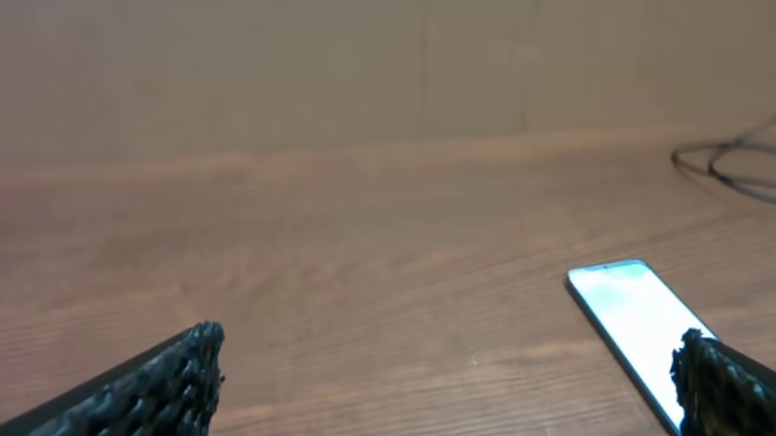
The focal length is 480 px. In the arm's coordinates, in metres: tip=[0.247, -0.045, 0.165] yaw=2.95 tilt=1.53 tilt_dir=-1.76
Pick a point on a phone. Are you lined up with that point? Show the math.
Phone: pixel (640, 316)
Going straight down, the gripper lands: below the image
Gap right in the image ~ 0.145 m
Gap up in the image ~ 0.194 m
Image right, in the arm's axes = (cos(yaw), sin(yaw)) = (cos(2.95), sin(2.95)) = (-0.982, 0.190)
Image up, in the arm's axes = (-sin(yaw), cos(yaw)) = (-0.190, -0.982)
Move = gap right * image right + gap up * image up = 0.145 * (-0.982, 0.190) + 0.194 * (-0.190, -0.982) = (-0.179, -0.163) m
New position = tip + move = (0.247, -0.045) + (-0.179, -0.163) = (0.068, -0.208) m
Length of the move = sqrt((-0.179)**2 + (-0.163)**2) = 0.242 m
Lined up (within 0.02 m)? 0.242 >= 0.02, so no
